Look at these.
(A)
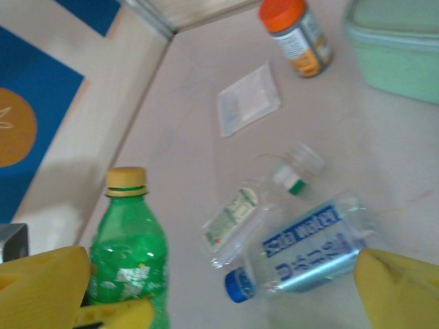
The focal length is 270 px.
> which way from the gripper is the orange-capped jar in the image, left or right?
Right
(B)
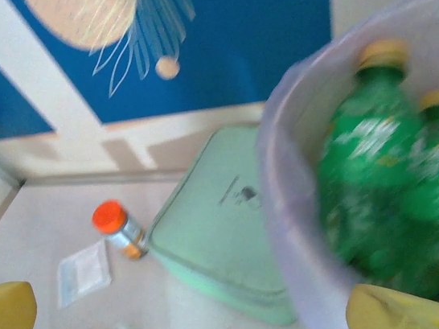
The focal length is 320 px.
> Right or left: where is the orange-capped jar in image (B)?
Left
